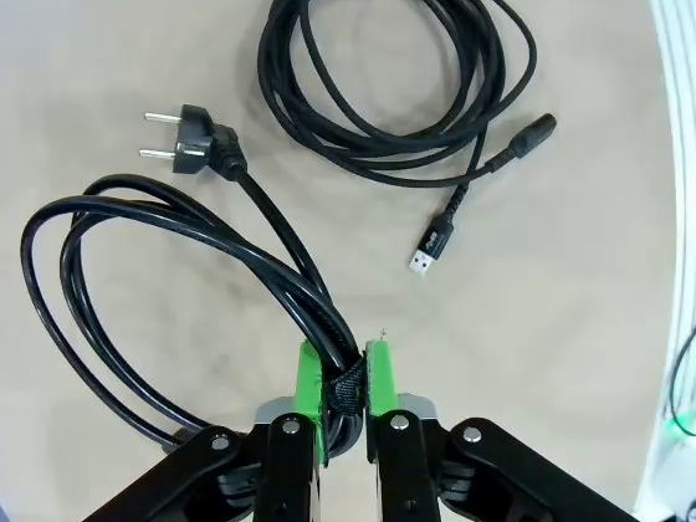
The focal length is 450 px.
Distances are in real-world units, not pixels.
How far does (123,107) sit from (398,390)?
0.239 m

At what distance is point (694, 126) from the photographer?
40.8 centimetres

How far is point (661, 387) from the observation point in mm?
304

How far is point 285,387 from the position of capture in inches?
10.62

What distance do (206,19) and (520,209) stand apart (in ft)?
0.705

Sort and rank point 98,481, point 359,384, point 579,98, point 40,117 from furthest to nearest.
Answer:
point 98,481 > point 579,98 > point 40,117 > point 359,384

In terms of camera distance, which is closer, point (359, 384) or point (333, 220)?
point (359, 384)

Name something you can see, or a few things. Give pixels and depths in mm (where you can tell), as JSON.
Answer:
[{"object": "plug", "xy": [193, 141], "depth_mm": 194}, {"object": "held cable", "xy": [300, 292]}]

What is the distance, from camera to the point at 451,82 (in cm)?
23.9

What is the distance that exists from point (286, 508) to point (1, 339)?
284mm

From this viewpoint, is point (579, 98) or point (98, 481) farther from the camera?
point (98, 481)

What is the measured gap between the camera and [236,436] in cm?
10.1

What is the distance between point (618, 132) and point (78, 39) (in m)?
0.347

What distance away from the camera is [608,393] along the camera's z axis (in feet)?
0.974

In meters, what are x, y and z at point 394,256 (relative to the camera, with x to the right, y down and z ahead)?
(0.027, -0.002, 0.258)

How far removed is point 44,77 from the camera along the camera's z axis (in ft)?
0.700

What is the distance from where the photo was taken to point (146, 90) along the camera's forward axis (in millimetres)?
224

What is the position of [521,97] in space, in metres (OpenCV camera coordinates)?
(0.104, -0.098, 0.244)
